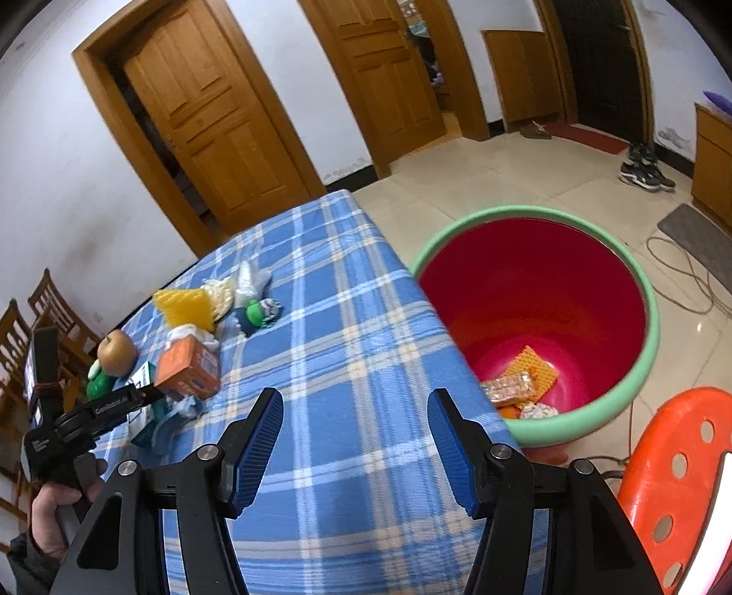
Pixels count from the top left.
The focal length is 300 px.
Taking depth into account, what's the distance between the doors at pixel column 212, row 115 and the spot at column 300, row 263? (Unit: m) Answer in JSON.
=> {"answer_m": 1.96}
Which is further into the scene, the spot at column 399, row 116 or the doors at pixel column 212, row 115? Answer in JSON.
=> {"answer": "spot at column 399, row 116"}
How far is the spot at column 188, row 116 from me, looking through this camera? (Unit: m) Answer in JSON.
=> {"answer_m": 1.51}
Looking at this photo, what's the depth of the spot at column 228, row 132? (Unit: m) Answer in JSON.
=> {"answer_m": 1.64}
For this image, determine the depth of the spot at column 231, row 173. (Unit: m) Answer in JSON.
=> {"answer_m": 1.86}
